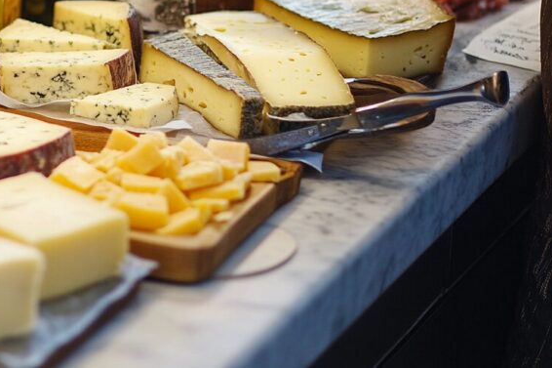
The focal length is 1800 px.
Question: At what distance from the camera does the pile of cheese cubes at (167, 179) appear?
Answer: 1.28 metres.

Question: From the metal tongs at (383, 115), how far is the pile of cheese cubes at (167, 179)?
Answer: 0.21 metres.

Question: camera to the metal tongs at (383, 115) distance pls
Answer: 1.40 metres.

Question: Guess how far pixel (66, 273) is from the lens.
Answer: 1.17 metres.

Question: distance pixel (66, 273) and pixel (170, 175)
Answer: 0.15 metres.

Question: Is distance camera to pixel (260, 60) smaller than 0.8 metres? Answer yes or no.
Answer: No.

